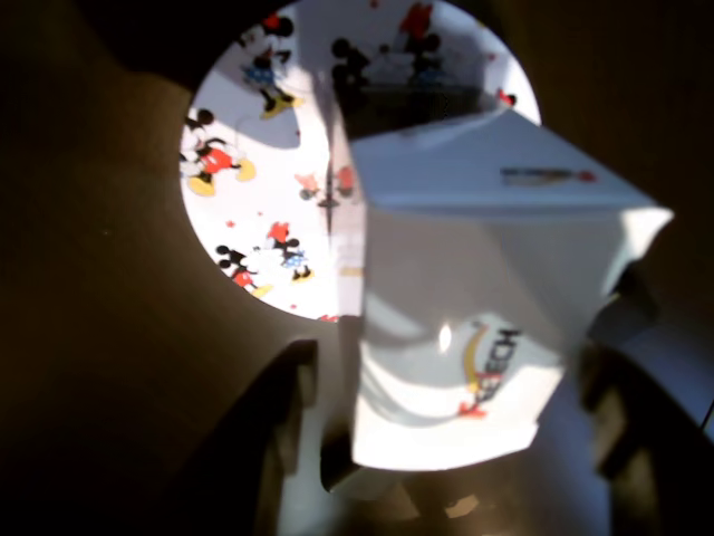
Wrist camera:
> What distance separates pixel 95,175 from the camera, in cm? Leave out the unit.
12.0
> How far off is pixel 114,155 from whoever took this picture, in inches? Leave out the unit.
4.6
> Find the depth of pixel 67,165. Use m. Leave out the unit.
0.119
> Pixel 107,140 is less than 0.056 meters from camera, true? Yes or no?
no
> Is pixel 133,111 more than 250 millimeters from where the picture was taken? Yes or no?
no
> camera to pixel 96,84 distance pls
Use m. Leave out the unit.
0.106
